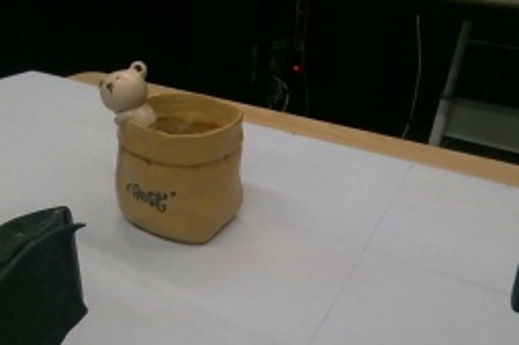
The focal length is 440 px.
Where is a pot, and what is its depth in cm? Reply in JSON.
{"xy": [178, 170], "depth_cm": 25.6}
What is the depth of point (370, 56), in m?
1.616
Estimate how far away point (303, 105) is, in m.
2.027
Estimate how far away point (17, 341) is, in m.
0.065
